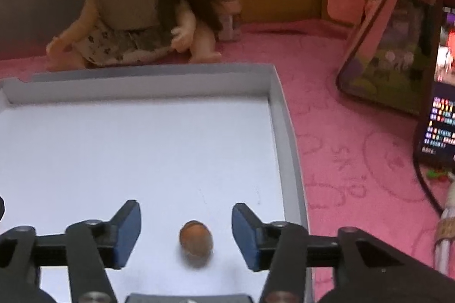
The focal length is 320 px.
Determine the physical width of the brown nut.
1.9 centimetres
